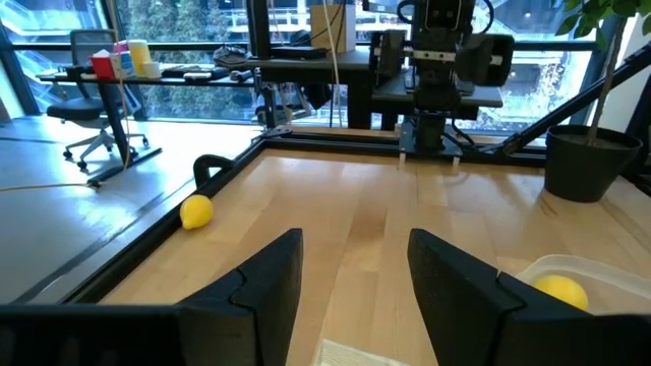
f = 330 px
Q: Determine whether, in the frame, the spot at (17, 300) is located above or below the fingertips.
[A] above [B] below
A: B
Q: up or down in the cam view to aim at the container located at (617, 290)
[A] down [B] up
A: A
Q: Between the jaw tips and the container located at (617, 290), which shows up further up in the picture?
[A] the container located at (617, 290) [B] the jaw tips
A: B
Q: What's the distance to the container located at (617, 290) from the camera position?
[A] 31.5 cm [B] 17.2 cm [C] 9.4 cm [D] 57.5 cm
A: A
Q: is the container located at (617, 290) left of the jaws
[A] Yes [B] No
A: B
